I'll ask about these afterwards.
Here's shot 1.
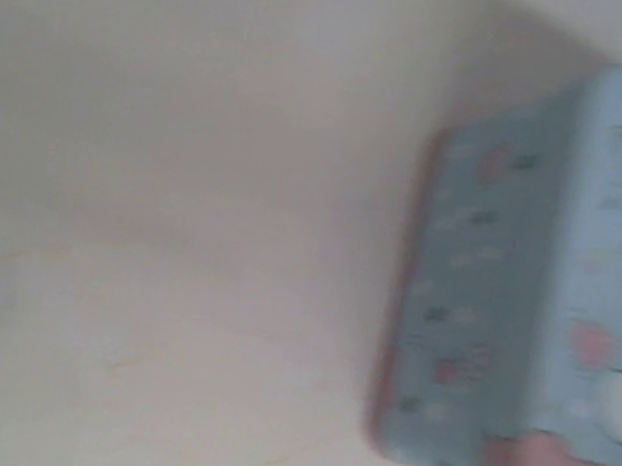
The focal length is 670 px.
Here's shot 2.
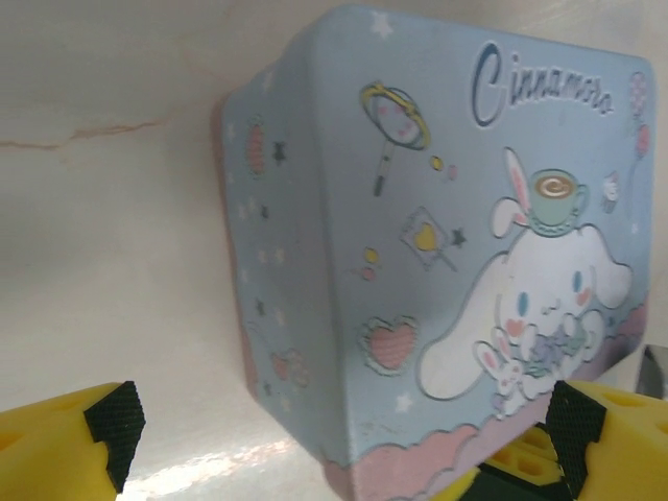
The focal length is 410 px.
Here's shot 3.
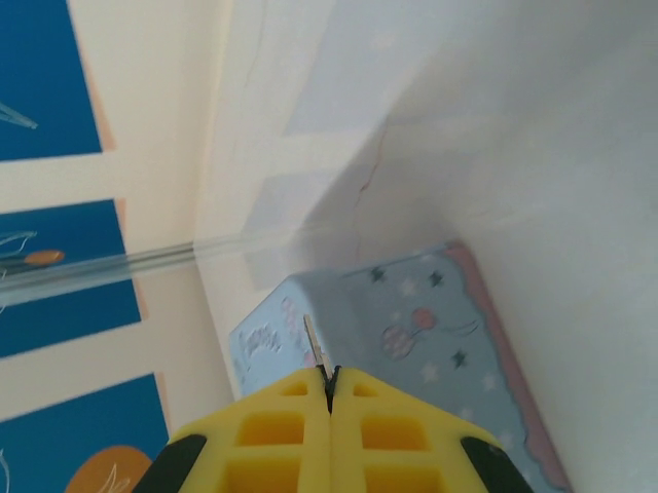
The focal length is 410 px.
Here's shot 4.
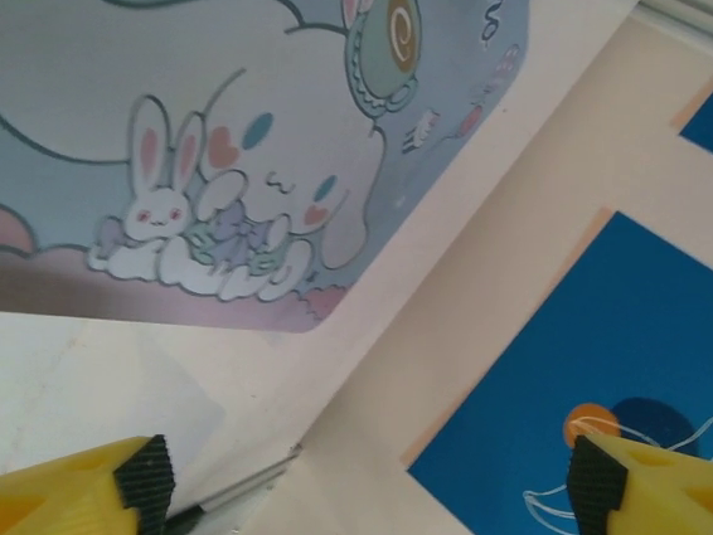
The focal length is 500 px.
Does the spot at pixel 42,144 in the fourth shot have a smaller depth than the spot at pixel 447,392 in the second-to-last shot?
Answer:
Yep
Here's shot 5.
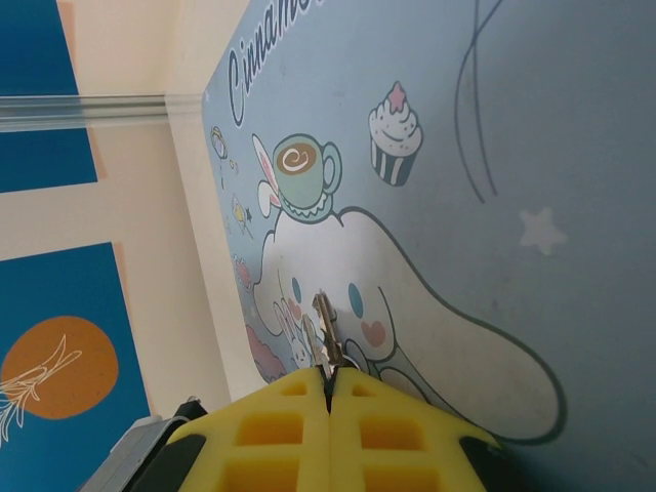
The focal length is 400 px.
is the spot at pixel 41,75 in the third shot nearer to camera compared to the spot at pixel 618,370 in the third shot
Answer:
Nope
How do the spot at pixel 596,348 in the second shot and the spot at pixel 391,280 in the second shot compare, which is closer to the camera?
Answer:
spot at pixel 391,280 in the second shot
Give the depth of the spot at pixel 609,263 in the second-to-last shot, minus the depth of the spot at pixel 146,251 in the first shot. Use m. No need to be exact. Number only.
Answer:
0.39
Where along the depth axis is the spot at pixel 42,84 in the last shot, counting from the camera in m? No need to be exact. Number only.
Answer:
0.62
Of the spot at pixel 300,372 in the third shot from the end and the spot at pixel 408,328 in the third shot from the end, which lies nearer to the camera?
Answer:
spot at pixel 300,372 in the third shot from the end
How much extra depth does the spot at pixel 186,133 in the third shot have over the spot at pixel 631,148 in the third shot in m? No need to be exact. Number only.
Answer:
0.44
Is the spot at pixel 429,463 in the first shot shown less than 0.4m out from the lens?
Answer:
Yep
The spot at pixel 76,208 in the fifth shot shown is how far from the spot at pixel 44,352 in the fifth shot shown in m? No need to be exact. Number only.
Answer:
0.24
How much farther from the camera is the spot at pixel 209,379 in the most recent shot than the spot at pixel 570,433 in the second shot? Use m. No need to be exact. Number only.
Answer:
0.66
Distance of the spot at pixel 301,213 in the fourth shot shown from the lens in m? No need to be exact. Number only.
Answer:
0.13
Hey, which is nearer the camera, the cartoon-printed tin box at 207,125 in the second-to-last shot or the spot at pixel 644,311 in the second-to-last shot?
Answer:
cartoon-printed tin box at 207,125 in the second-to-last shot
